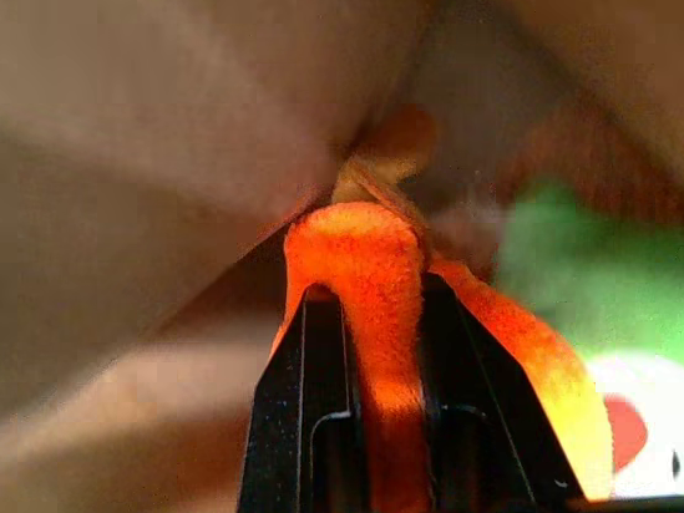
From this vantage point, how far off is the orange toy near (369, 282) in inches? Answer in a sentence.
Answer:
Relative to the camera, the orange toy near (369, 282) sits at a depth of 3.5 inches.
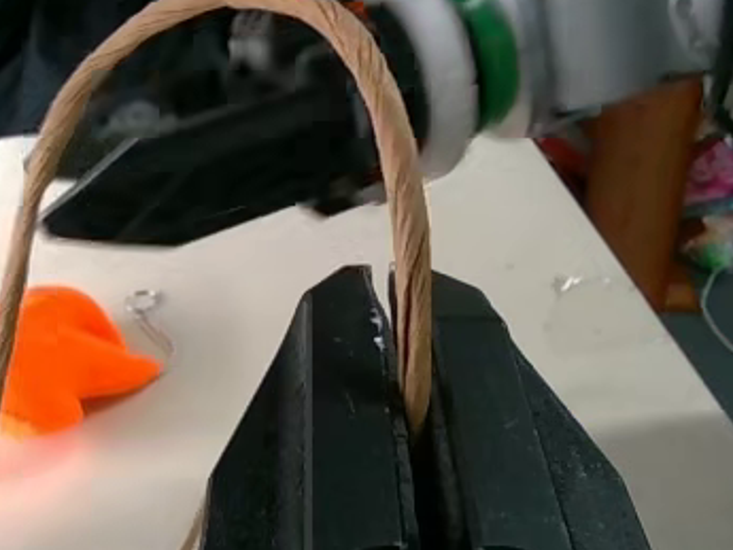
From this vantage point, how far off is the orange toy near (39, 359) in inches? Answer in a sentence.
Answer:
Relative to the camera, the orange toy near (39, 359) sits at a depth of 13.9 inches.
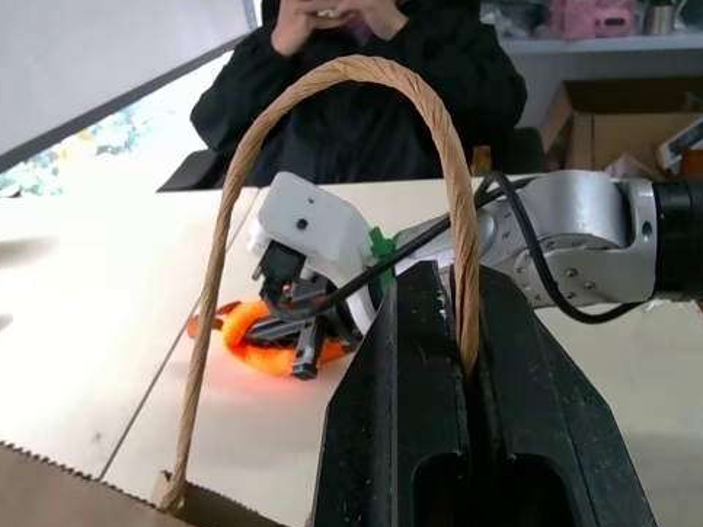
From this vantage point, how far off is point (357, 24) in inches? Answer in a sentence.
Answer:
Relative to the camera, point (357, 24) sits at a depth of 40.8 inches.
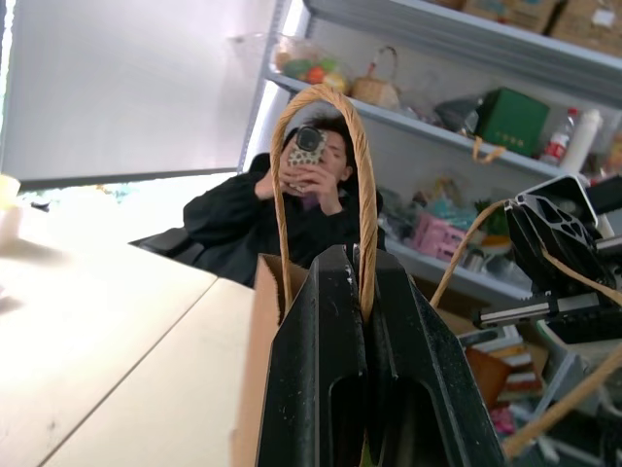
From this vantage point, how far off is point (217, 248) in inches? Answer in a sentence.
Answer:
Relative to the camera, point (217, 248) sits at a depth of 38.2 inches.
